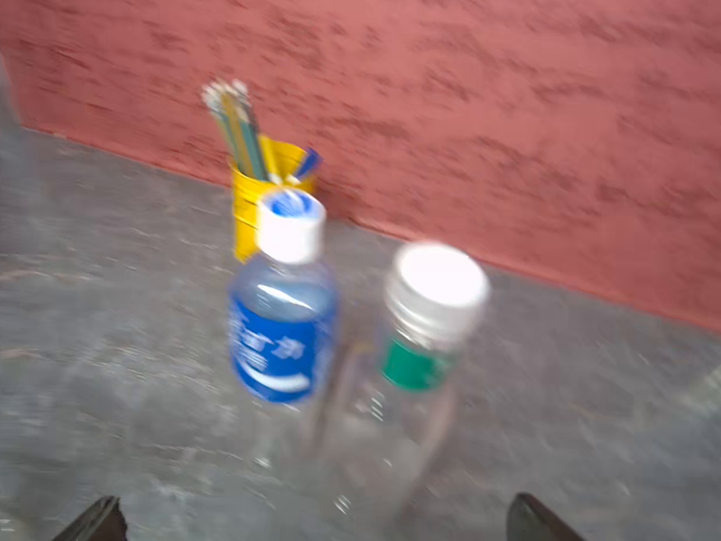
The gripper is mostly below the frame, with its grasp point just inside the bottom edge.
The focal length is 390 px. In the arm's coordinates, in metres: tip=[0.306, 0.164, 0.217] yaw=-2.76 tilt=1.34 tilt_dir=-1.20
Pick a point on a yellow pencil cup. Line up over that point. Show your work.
Yellow pencil cup: at (249, 189)
Spot straight below the gripper: below the picture
Error right in the picture ~ -0.062 m
Error up in the picture ~ 0.334 m
Picture right, in the arm's axes = (cos(yaw), sin(yaw)) = (cos(-2.76), sin(-2.76)) = (-0.928, -0.372)
Picture up, in the arm's axes = (-sin(yaw), cos(yaw)) = (0.372, -0.928)
Move = error right * picture right + error up * picture up = -0.062 * (-0.928, -0.372) + 0.334 * (0.372, -0.928) = (0.182, -0.287) m
Target = tip + move = (0.306, 0.164) + (0.182, -0.287) = (0.488, -0.123) m
Distance to move = sqrt(0.182**2 + (-0.287)**2) = 0.340 m
Already lined up (within 0.02 m)? 0.340 >= 0.02, so no
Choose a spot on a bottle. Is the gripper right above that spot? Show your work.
Bottle: at (393, 397)
Spot straight below the gripper: below the picture
Error right in the picture ~ 0.046 m
Error up in the picture ~ 0.084 m
Picture right, in the arm's axes = (cos(yaw), sin(yaw)) = (cos(-2.76), sin(-2.76)) = (-0.928, -0.372)
Picture up, in the arm's axes = (-sin(yaw), cos(yaw)) = (0.372, -0.928)
Move = error right * picture right + error up * picture up = 0.046 * (-0.928, -0.372) + 0.084 * (0.372, -0.928) = (-0.011, -0.095) m
Target = tip + move = (0.306, 0.164) + (-0.011, -0.095) = (0.295, 0.069) m
Distance to move = sqrt((-0.011)**2 + (-0.095)**2) = 0.096 m
Lined up (within 0.02 m)? 0.096 >= 0.02, so no
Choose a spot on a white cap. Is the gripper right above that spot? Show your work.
White cap: at (292, 213)
Spot straight below the gripper: below the picture
Error right in the picture ~ -0.012 m
Error up in the picture ~ 0.124 m
Picture right, in the arm's axes = (cos(yaw), sin(yaw)) = (cos(-2.76), sin(-2.76)) = (-0.928, -0.372)
Picture up, in the arm's axes = (-sin(yaw), cos(yaw)) = (0.372, -0.928)
Move = error right * picture right + error up * picture up = -0.012 * (-0.928, -0.372) + 0.124 * (0.372, -0.928) = (0.057, -0.111) m
Target = tip + move = (0.306, 0.164) + (0.057, -0.111) = (0.363, 0.053) m
Distance to move = sqrt(0.057**2 + (-0.111)**2) = 0.125 m
Lined up (within 0.02 m)? 0.125 >= 0.02, so no
